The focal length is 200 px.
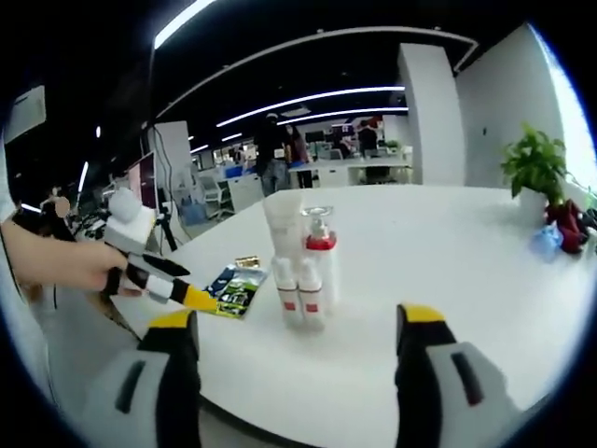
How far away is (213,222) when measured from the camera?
11.034ft

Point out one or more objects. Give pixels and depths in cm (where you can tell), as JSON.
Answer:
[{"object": "tall white tube", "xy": [283, 224], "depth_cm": 26.3}, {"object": "potted plant", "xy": [534, 168]}, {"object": "red pump", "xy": [319, 246], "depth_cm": 24.9}]

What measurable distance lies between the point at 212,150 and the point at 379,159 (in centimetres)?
423.7

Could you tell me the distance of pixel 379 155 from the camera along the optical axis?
320.3cm

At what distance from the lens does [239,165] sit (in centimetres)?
335.0

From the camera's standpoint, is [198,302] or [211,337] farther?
[211,337]

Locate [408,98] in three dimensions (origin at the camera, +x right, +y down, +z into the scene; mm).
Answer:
(1601, -1791, 2055)

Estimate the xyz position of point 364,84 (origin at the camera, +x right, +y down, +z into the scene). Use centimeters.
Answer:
(153.6, -315.6, 344.8)

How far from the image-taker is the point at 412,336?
6.3 centimetres

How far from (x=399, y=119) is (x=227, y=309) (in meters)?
5.719

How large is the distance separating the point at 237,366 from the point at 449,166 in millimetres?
2935

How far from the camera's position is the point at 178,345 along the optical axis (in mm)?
63

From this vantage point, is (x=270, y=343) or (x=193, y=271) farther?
(x=193, y=271)

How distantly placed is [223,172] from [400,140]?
14.460 ft

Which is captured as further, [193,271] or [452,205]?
[452,205]

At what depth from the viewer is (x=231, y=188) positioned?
10.107ft

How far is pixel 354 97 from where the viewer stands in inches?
173.72

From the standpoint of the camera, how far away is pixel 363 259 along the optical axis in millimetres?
411
